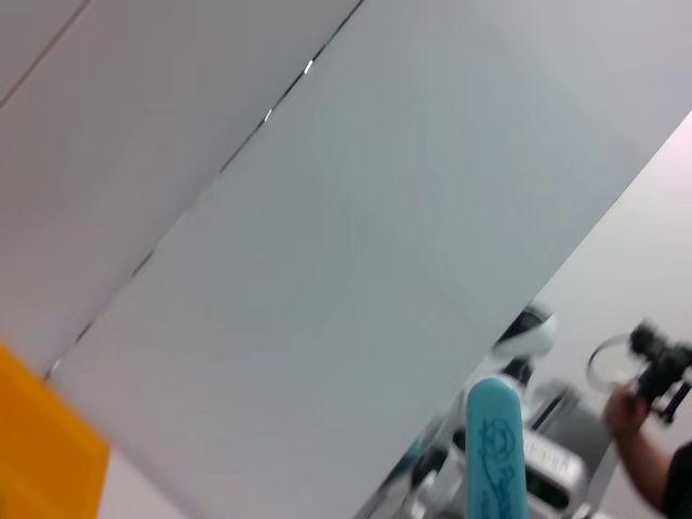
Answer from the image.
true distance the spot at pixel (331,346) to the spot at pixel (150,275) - 247 mm.
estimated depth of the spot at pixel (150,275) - 838 mm.
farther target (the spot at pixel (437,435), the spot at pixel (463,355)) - The spot at pixel (437,435).
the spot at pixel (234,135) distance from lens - 797 mm.
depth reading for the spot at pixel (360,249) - 815 mm.
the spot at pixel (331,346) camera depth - 812 mm.
